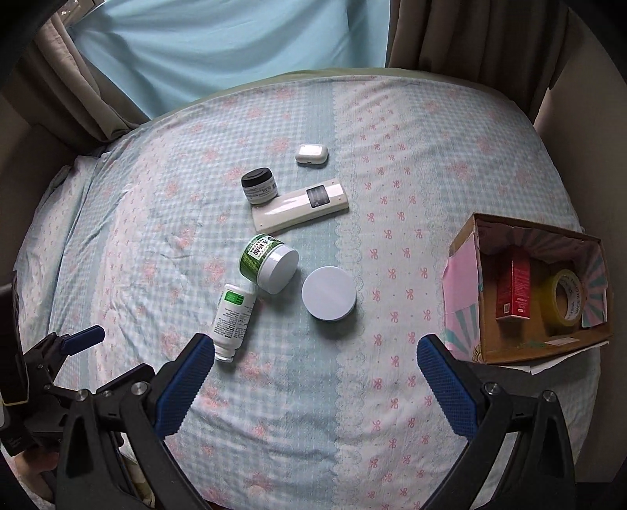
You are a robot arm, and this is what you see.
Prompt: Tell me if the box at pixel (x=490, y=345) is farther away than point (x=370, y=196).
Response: no

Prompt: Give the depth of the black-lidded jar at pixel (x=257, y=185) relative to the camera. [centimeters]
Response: 35.9 centimeters

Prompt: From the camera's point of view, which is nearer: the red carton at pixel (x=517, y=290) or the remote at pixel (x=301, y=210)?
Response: the red carton

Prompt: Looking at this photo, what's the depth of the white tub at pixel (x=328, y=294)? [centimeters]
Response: 29.7 centimeters

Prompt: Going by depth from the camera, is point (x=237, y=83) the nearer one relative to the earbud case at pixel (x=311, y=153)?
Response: no

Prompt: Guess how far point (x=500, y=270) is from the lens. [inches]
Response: 11.1 inches

